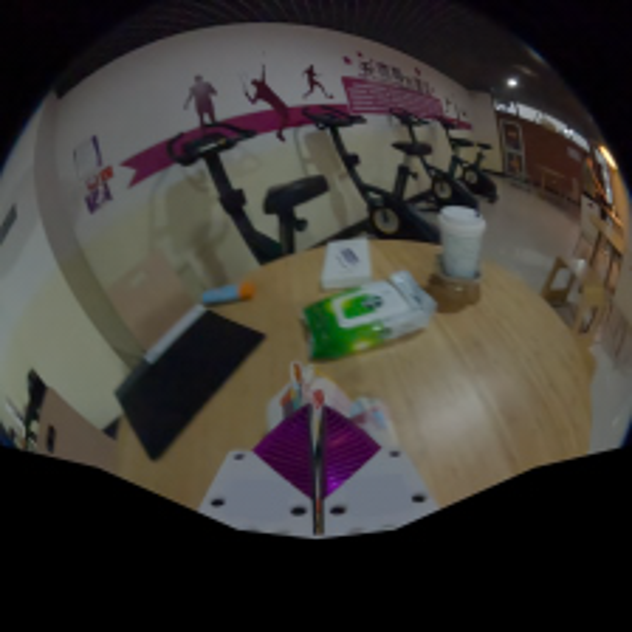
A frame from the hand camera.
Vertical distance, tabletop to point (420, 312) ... 3.7 cm.
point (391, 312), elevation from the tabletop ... 4.1 cm.
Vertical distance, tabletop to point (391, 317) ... 3.9 cm.
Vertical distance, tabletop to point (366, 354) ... 0.0 cm.
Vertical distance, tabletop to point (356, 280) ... 1.9 cm.
